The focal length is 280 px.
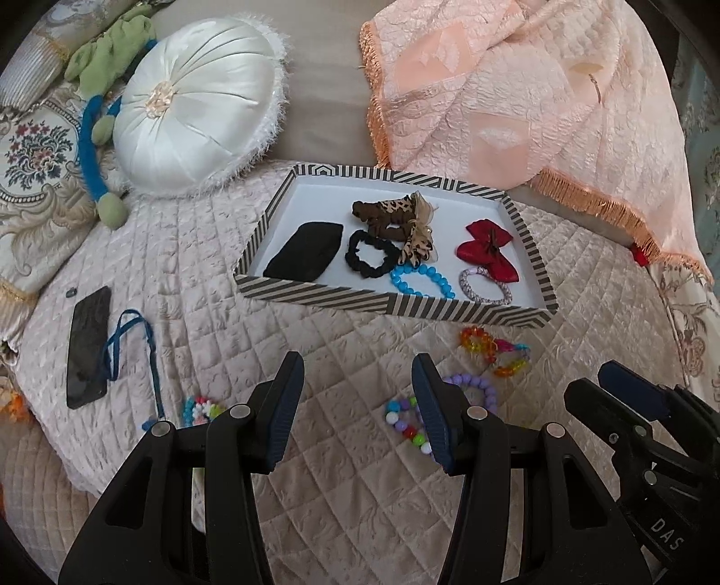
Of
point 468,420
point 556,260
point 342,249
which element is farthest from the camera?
point 556,260

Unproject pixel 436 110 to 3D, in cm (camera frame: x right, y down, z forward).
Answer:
(12.5, -28.8, 35.2)

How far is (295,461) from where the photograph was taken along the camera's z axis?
0.571 feet

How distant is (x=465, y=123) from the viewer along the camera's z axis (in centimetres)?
36.8

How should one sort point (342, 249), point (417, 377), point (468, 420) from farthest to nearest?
point (342, 249) > point (417, 377) > point (468, 420)

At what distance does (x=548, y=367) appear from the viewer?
0.229 metres

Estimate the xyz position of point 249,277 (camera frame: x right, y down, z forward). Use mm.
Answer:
(-98, -16, 241)

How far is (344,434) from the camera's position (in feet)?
0.627

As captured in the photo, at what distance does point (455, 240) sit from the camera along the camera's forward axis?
0.336m

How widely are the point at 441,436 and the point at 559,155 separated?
49.3 centimetres

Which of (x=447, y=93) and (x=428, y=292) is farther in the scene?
(x=447, y=93)

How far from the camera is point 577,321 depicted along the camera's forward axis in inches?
10.57

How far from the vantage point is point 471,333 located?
249mm

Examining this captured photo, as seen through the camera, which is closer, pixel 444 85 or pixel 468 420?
pixel 468 420

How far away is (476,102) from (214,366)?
50.7 centimetres

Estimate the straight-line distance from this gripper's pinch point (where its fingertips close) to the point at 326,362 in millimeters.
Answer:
105

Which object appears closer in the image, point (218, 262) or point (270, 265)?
point (270, 265)

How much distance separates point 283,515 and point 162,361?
6.59 inches

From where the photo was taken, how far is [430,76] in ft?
1.042

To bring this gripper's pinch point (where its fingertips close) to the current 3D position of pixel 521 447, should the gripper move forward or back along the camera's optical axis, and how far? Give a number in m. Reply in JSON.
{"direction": "back", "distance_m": 0.068}

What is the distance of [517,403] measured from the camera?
20.8cm

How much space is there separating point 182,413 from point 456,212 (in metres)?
0.411

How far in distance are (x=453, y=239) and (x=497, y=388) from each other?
19.5cm

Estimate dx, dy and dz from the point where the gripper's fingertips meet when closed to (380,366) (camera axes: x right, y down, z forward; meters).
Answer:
(0.021, 0.026, 0.100)

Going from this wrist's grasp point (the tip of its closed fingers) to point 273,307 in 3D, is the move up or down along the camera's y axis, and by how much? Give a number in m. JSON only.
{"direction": "up", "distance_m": 0.023}

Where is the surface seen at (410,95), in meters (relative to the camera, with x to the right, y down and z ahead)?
(0.083, -0.308, 0.343)

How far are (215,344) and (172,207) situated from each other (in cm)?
29.7
